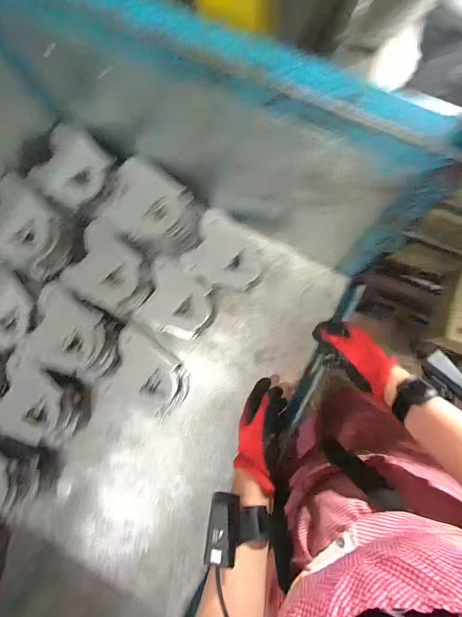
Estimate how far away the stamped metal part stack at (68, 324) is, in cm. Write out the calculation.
Edges: (37, 307), (120, 359)
Physical size ~ 18.6 cm
Size in pixels = sqrt((120 - 37)**2 + (359 - 307)**2) = 98 px
Focal length ~ 330 px
Depth = focal length * physical size / size in pixels = 330 * 18.6 / 98 = 62.6 cm
